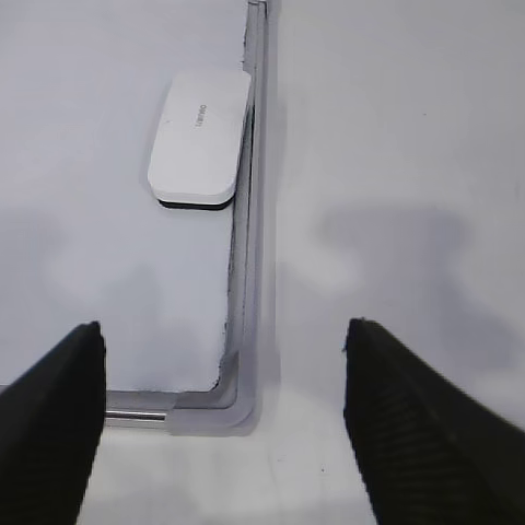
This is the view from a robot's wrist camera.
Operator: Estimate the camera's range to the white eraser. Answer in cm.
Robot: 37
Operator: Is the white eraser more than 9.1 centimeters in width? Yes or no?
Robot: No.
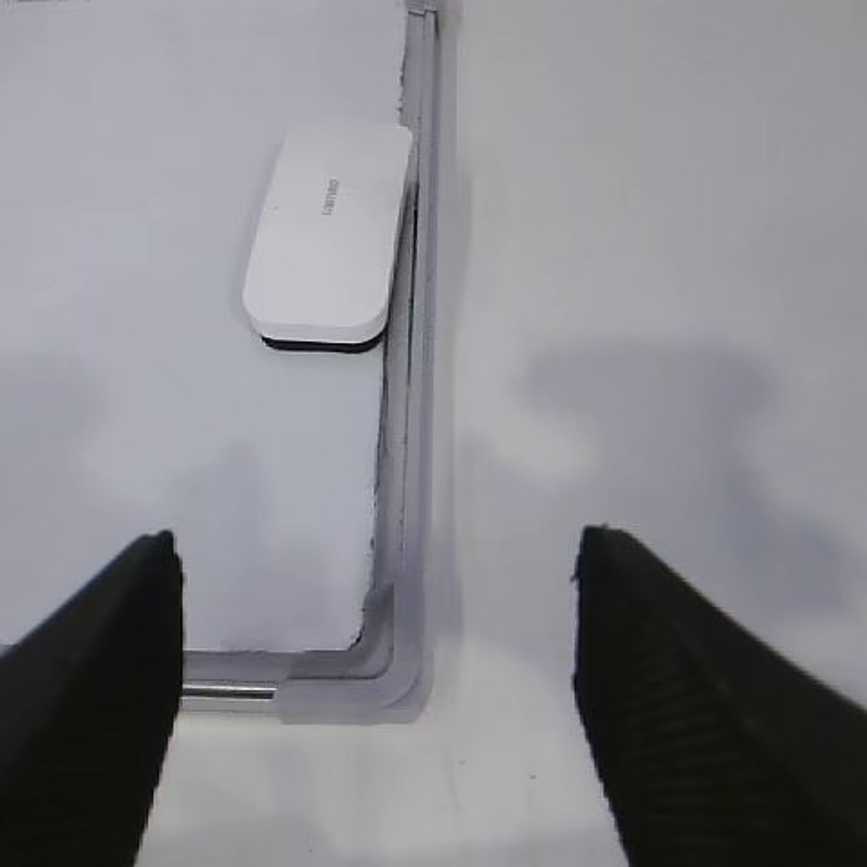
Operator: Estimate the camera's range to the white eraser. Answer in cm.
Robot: 38
